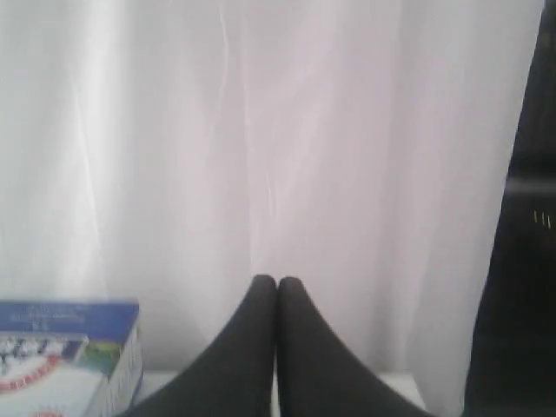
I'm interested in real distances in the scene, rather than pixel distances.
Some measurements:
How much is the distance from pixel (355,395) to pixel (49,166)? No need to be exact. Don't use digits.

Twenty-four inches.

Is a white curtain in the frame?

Yes.

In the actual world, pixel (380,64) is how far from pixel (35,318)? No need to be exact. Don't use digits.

Twenty-two inches.

